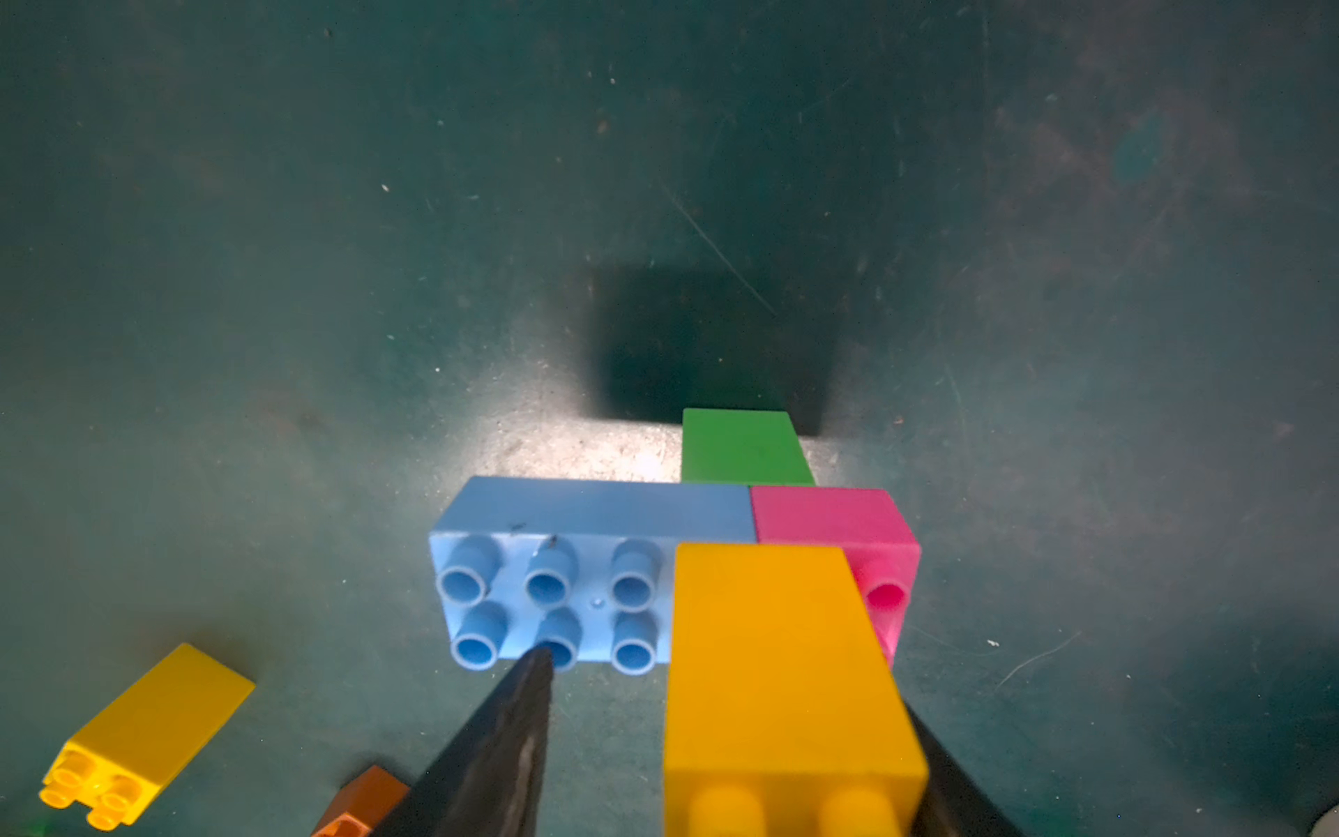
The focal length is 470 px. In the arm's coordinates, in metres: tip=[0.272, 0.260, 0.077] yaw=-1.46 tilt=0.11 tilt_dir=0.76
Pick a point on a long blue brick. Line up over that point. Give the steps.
Long blue brick: at (551, 553)
Spot straight below the gripper: (697, 494)
Gap right in the image ≈ -0.025 m
Gap up in the image ≈ 0.027 m (measured in the arm's xy plane; from this camera angle, the point appears below the landing spot)
Image right, in the arm's axes = (cos(yaw), sin(yaw)) = (cos(-1.46), sin(-1.46)) = (0.111, -0.994)
Image up, in the arm's axes = (-sin(yaw), cos(yaw)) = (0.994, 0.111)
Move = gap right × image right + gap up × image up = -0.025 × (0.111, -0.994) + 0.027 × (0.994, 0.111) = (0.024, 0.028) m
New position = tip + move = (0.272, 0.260) + (0.024, 0.028) = (0.296, 0.288) m
Length of the move = √(0.024² + 0.028²) = 0.037 m
Lined up already (within 0.02 m)? 0.037 ≥ 0.02, so no
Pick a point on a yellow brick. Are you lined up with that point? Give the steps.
Yellow brick: at (792, 751)
Spot straight below the gripper: (697, 494)
Gap right in the image ≈ 0.014 m
Gap up in the image ≈ 0.027 m (measured in the arm's xy plane; from this camera angle, the point appears below the landing spot)
Image right, in the arm's axes = (cos(yaw), sin(yaw)) = (cos(-1.46), sin(-1.46)) = (0.111, -0.994)
Image up, in the arm's axes = (-sin(yaw), cos(yaw)) = (0.994, 0.111)
Move = gap right × image right + gap up × image up = 0.014 × (0.111, -0.994) + 0.027 × (0.994, 0.111) = (0.028, -0.011) m
New position = tip + move = (0.272, 0.260) + (0.028, -0.011) = (0.300, 0.249) m
Length of the move = √(0.028² + (-0.011)²) = 0.030 m
Lined up (within 0.02 m)? 0.030 ≥ 0.02, so no
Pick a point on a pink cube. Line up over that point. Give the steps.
Pink cube: at (853, 518)
Spot straight below the gripper: (697, 494)
Gap right in the image ≈ 0.032 m
Gap up in the image ≈ 0.031 m (measured in the arm's xy plane; from this camera angle, the point appears below the landing spot)
Image right, in the arm's axes = (cos(yaw), sin(yaw)) = (cos(-1.46), sin(-1.46)) = (0.111, -0.994)
Image up, in the arm's axes = (-sin(yaw), cos(yaw)) = (0.994, 0.111)
Move = gap right × image right + gap up × image up = 0.032 × (0.111, -0.994) + 0.031 × (0.994, 0.111) = (0.034, -0.028) m
New position = tip + move = (0.272, 0.260) + (0.034, -0.028) = (0.306, 0.232) m
Length of the move = √(0.034² + (-0.028)²) = 0.044 m
Lined up already (within 0.02 m)? 0.044 ≥ 0.02, so no
